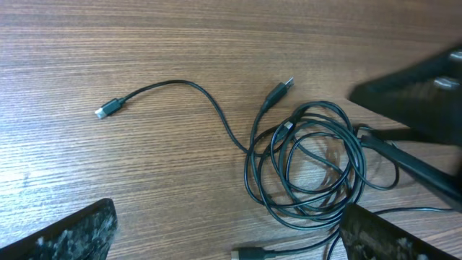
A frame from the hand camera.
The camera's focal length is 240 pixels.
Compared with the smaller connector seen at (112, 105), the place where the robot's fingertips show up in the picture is lower.
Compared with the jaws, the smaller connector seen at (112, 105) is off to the left.
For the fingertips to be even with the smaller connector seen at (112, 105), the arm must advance 132 millimetres.
